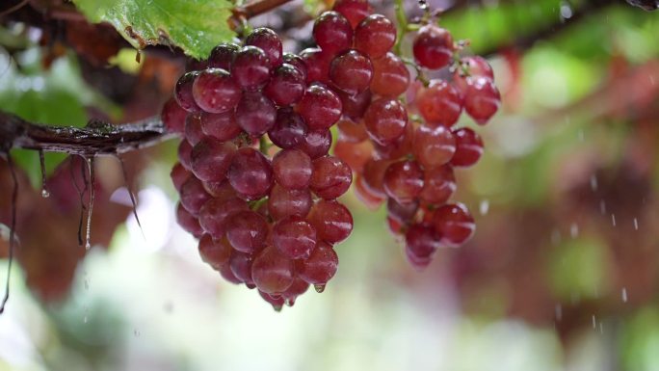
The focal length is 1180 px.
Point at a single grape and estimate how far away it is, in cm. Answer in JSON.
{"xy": [250, 173], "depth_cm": 45.2}
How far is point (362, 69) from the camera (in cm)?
47.5
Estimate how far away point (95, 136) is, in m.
0.45
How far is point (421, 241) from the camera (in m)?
0.53
